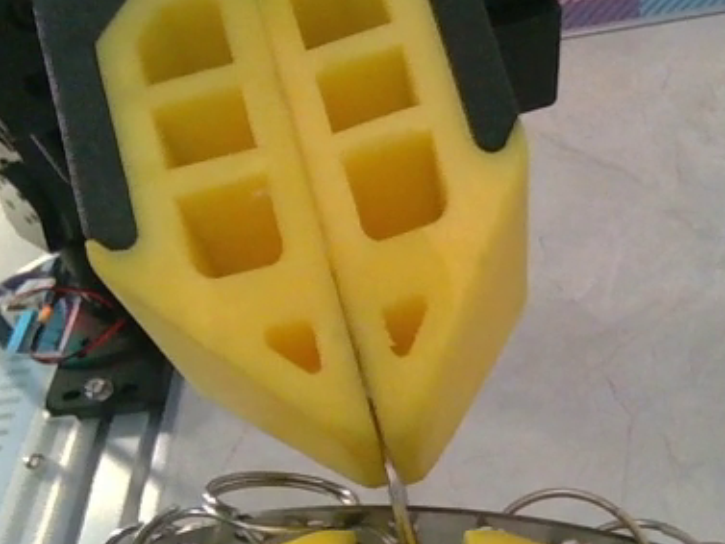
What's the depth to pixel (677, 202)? Approximately 17.8 inches.
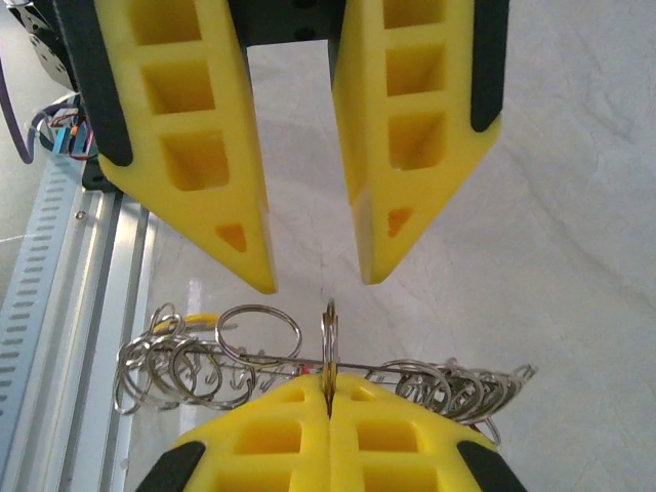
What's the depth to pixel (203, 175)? Approximately 3.2 inches.
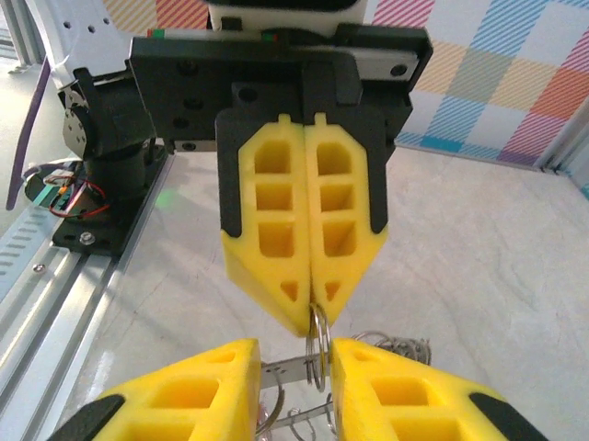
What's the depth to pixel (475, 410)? Approximately 2.3 inches.
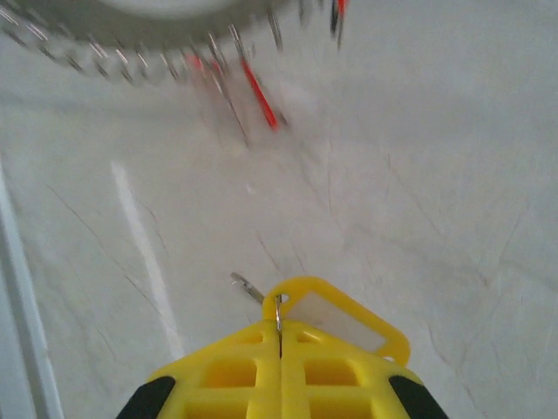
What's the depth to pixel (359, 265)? Approximately 8.6 inches.
